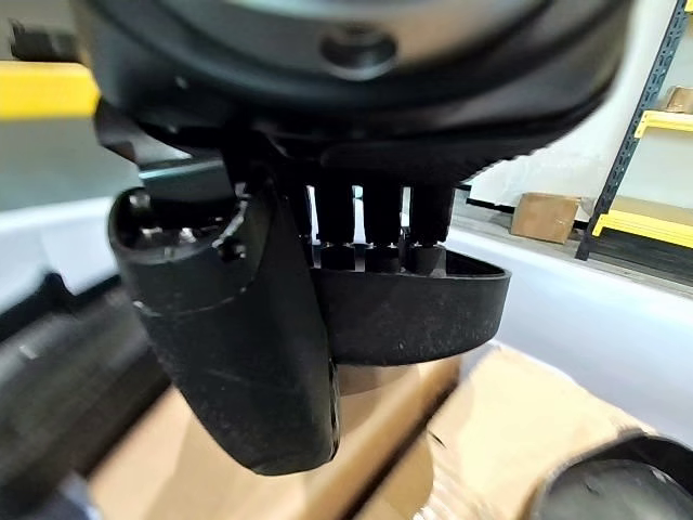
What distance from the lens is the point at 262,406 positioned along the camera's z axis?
6.9 cm

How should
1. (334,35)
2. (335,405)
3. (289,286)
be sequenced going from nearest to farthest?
(334,35), (289,286), (335,405)

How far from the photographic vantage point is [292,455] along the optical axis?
0.262 ft

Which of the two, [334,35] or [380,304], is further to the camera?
[380,304]

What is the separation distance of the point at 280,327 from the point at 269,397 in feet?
0.054

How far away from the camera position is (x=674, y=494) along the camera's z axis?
158mm

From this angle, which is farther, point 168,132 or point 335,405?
point 335,405

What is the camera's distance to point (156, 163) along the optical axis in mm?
55

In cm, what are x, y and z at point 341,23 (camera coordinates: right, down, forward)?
(0.0, -3.0, 4.0)

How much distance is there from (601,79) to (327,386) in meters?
0.073

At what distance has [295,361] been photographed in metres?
0.066

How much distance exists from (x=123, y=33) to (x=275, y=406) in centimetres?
6.7

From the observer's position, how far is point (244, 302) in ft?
0.185

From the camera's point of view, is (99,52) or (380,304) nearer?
(99,52)

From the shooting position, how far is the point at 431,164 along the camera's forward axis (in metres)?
0.064

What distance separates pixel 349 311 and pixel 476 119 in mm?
47

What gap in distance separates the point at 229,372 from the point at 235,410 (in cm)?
1.1

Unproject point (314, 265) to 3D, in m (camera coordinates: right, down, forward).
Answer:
(-0.007, -0.001, 0.080)

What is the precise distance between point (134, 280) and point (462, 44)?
5.8 cm

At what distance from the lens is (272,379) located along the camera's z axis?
0.214 ft

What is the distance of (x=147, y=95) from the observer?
0.048 m

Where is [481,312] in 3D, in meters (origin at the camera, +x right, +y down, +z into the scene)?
(0.036, 0.011, 0.086)

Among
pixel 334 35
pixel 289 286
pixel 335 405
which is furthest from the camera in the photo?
pixel 335 405
